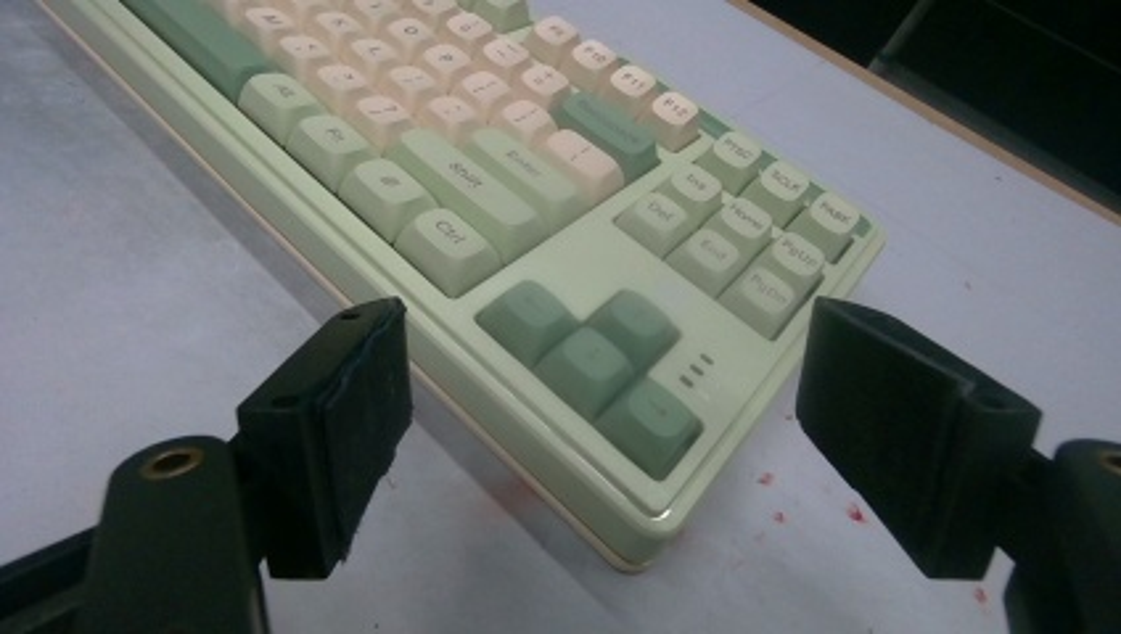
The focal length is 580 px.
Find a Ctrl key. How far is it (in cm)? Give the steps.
Location: (453, 257)
Endpoints: (415, 219), (476, 280)
Size in the image = √((476 − 415)² + (280 − 219)²) = 86 px
Real size ≈ 2.2 cm
Distance from the camera = focal length × real size / size in the image = 580 × 2.2 / 86 = 14.8 cm
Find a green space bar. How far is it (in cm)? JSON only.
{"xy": [215, 48], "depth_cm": 17.0}
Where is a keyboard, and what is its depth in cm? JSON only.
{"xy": [493, 178], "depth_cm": 16.2}
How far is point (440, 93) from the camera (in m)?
0.184
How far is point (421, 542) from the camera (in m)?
0.125
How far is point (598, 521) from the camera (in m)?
0.126
